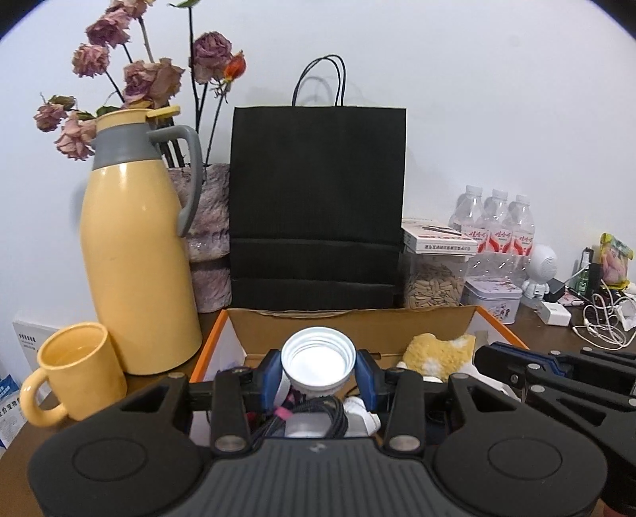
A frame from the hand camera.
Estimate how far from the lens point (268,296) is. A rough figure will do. 18 in
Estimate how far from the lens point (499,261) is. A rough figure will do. 20 in
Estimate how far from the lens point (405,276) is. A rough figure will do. 18 in
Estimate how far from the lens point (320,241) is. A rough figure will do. 17 in
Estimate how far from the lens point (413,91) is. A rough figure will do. 17 in
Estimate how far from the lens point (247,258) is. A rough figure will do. 17 in
